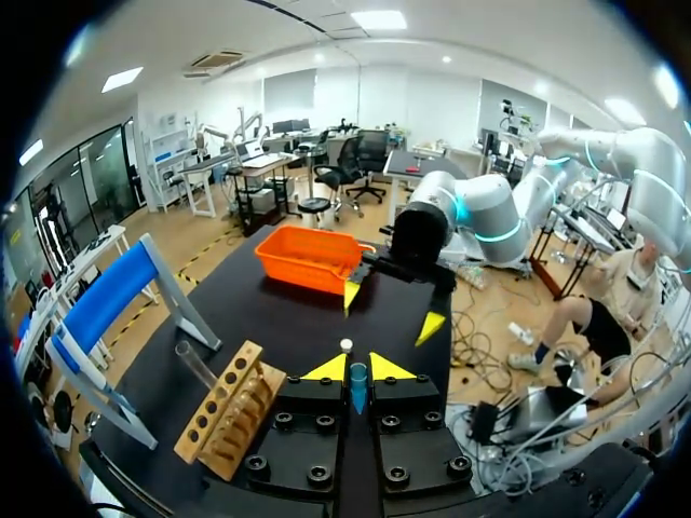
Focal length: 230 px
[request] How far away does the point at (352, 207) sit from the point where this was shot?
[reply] 9.2 feet.
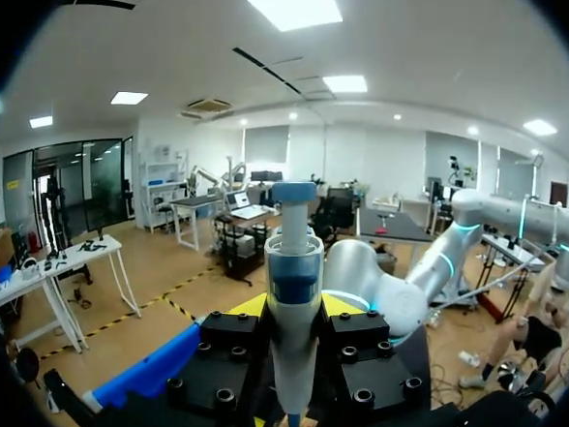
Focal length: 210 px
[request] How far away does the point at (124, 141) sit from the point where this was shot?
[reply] 13.1 feet.
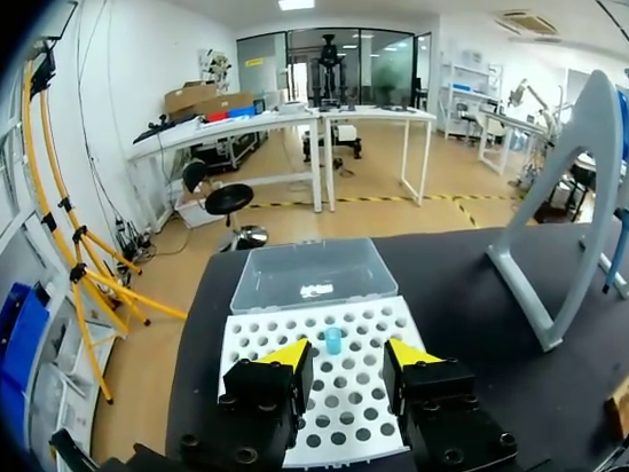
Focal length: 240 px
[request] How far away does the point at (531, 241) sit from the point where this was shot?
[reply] 0.9 feet.
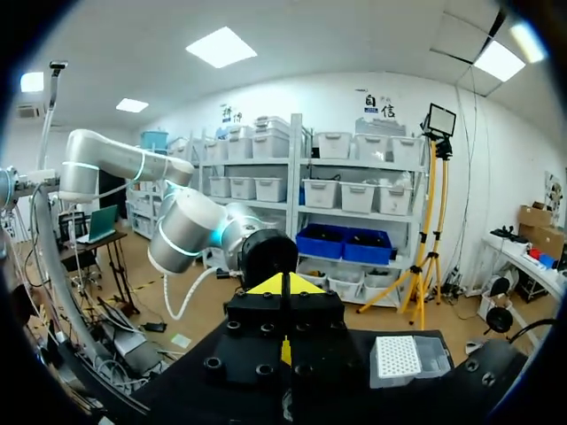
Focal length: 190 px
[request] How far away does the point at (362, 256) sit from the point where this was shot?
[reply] 4.6 feet.
